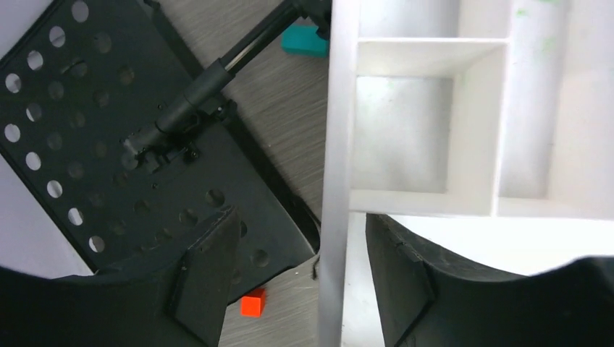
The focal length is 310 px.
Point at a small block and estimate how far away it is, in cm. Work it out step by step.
Position in the image: (252, 301)
Edges: (253, 290), (253, 316)
Size in pixels = 316 - 290 = 26 px
True size ~ 3.0 cm
Distance = focal length * true size / size in pixels = 310 * 3.0 / 26 = 35.8 cm
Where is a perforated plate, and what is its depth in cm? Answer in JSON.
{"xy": [95, 72], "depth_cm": 35.9}
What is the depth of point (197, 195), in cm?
36.1
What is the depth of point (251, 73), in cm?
37.0
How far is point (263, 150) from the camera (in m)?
0.377
